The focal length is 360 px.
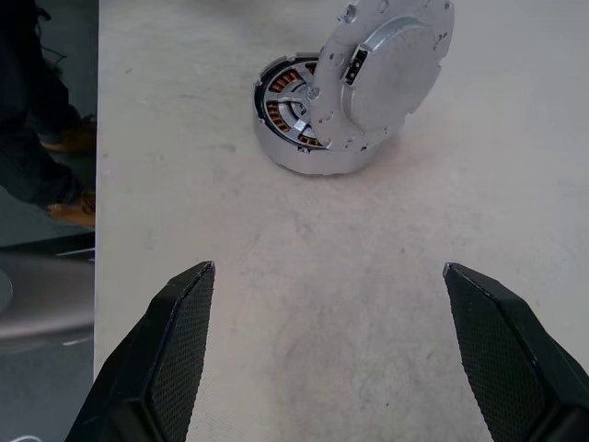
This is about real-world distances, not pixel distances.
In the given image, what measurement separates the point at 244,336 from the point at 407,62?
0.516 feet

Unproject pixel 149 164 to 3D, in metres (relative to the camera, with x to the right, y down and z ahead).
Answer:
(-0.094, -0.036, 0.241)

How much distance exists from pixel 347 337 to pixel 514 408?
0.406 feet

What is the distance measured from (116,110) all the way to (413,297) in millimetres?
241

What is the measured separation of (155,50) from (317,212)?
0.206 metres

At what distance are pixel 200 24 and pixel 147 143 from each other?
0.490 ft

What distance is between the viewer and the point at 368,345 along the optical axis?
189 millimetres

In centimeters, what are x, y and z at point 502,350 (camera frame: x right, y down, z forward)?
(4.4, 2.7, 7.5)

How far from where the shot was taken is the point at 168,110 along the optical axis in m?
0.269

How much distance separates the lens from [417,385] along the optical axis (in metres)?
0.180

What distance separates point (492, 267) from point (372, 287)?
0.251 ft

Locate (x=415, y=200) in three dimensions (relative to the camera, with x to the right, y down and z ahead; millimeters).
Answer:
(82, -13, 240)

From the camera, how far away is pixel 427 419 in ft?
0.566

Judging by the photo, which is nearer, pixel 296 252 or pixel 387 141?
pixel 296 252

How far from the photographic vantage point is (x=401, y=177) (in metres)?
0.250

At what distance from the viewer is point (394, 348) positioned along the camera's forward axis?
18.9 centimetres

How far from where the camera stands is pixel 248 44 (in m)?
0.318

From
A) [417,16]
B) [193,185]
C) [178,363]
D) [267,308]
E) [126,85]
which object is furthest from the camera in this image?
[126,85]

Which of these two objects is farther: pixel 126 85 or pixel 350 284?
pixel 126 85

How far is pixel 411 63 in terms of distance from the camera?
17.5cm

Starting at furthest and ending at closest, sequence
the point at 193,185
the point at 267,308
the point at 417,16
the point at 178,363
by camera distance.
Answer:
the point at 193,185 → the point at 267,308 → the point at 417,16 → the point at 178,363

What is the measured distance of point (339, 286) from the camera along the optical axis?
20.4 centimetres

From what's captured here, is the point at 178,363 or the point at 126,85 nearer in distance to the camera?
the point at 178,363
